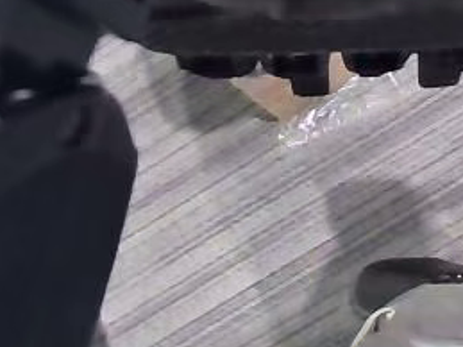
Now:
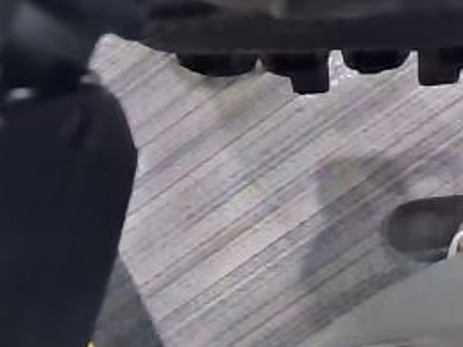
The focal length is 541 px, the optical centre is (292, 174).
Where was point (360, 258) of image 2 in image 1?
[327, 314]
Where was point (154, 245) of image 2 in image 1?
[126, 284]
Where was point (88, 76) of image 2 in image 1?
on the gripper
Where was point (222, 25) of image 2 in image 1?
on the gripper
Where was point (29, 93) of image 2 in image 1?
on the gripper
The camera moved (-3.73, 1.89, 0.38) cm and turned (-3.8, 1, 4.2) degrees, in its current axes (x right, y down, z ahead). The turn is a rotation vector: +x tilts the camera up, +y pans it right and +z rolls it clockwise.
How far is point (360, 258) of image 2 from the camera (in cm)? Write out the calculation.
In image 1: (327, 314)
Lens distortion: small
Corrected for the turn = (327, 314) rotated by (3.8, -1, -4.2) degrees = (326, 274)
Parallax in x = 326 − 360 = -34 px
Pixels from centre = 326 − 292 = 34 px
Depth = (focal length × move right − pixels from centre × move ahead) ÷ parallax = (541 × (-3.73) − 34 × 0.38) ÷ (-34) = (-2017.93 − 12.92) ÷ (-34) = -2030.85 ÷ (-34) = 59.7 cm
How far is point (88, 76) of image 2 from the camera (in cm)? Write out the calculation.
In image 1: it moves with the camera, so can't triangulate
Estimated depth ≈ 5.8 cm
